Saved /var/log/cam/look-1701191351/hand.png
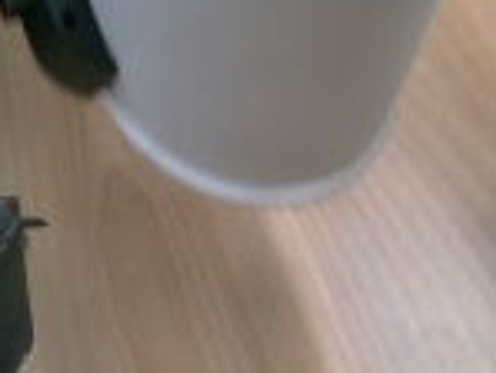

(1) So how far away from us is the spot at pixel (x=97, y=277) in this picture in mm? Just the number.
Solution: 240
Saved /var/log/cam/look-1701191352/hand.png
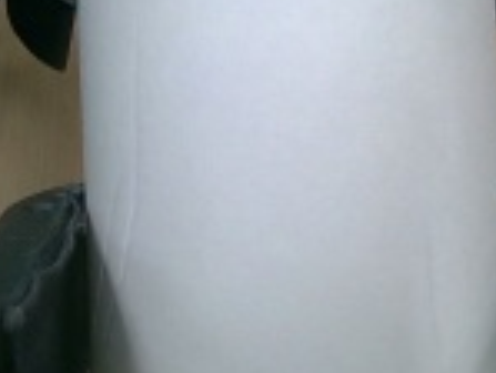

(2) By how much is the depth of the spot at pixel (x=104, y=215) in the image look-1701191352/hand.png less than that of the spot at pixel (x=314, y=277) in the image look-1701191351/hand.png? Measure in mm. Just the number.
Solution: 147
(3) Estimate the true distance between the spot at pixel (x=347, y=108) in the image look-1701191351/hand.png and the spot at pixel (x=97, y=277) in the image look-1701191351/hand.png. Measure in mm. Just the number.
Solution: 137
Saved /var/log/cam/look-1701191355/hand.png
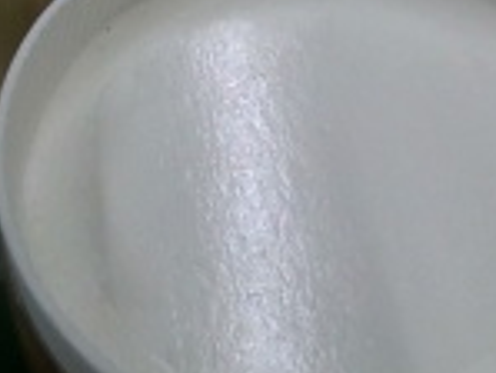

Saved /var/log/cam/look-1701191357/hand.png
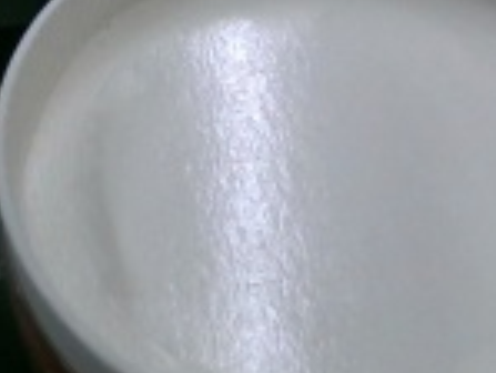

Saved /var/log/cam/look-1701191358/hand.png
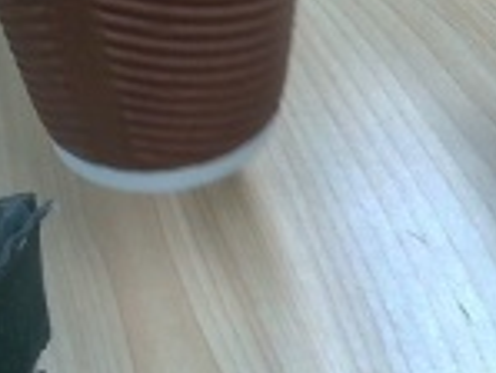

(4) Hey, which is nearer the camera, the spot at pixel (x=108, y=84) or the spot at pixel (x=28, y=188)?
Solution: spot at pixel (x=108, y=84)
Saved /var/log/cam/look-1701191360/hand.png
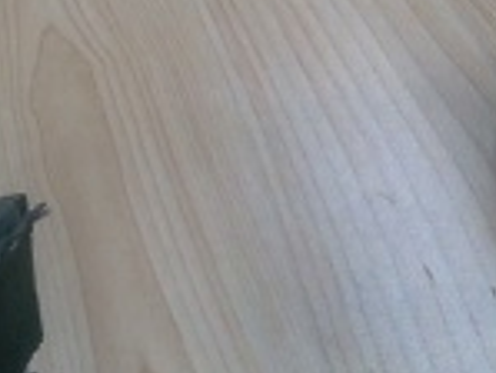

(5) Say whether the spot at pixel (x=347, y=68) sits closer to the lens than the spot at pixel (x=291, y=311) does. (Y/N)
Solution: N.
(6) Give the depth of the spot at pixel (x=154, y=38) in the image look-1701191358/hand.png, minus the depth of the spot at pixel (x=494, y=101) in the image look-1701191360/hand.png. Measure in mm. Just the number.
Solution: -83
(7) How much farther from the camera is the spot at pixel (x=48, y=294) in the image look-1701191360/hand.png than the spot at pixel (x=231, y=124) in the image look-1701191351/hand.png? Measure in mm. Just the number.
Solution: 72
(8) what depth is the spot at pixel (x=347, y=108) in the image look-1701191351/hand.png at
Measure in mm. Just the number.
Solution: 130
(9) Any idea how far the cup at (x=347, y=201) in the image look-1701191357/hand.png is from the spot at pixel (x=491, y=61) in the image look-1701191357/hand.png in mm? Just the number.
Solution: 23
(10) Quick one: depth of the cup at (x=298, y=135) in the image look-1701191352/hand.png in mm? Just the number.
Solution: 80
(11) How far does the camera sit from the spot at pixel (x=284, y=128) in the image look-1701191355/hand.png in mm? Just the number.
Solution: 80
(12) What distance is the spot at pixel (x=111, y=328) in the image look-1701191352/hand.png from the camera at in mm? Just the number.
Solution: 82
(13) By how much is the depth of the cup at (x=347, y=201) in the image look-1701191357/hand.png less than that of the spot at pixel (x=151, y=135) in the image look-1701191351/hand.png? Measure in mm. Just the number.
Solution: 75
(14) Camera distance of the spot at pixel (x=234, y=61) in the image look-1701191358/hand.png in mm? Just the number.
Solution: 150
